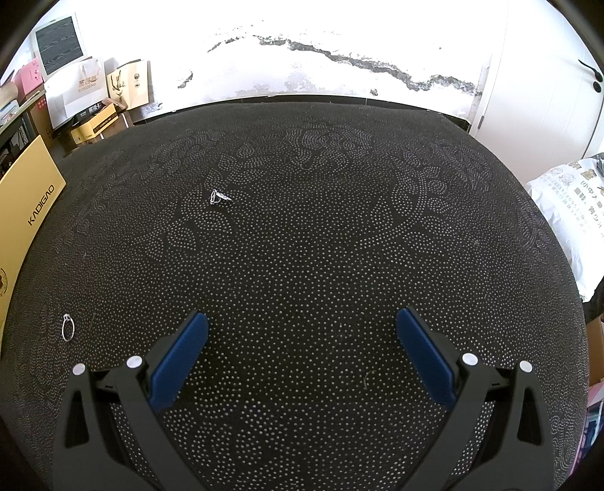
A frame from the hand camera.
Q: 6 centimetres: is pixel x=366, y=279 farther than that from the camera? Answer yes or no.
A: yes
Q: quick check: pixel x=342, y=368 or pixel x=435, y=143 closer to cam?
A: pixel x=342, y=368
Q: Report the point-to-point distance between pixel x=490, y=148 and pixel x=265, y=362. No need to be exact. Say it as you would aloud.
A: one hundred seventy-one centimetres
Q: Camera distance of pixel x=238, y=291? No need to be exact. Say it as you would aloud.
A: twelve centimetres
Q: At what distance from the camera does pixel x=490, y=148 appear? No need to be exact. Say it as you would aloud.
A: one hundred four centimetres
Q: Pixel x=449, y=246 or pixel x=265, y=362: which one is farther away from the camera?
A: pixel x=449, y=246
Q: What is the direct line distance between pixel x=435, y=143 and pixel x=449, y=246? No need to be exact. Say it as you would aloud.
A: sixteen centimetres
